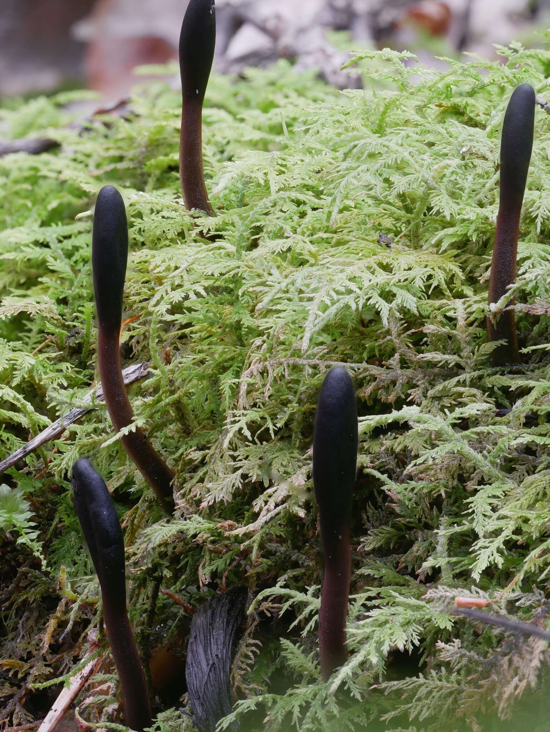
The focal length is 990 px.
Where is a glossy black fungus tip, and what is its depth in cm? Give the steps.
Pixel: (334, 444)
Edges: (333, 520), (339, 366)
Size in the image = √((339 - 333)² + (520 - 366)²) = 154 px
Physical size ≈ 2.1 cm
Distance = focal length · physical size / size in the image = 990 · 2.1 / 154 = 13.5 cm
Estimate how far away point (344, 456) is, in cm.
13.5
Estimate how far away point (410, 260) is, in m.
0.19
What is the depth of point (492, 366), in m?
0.18
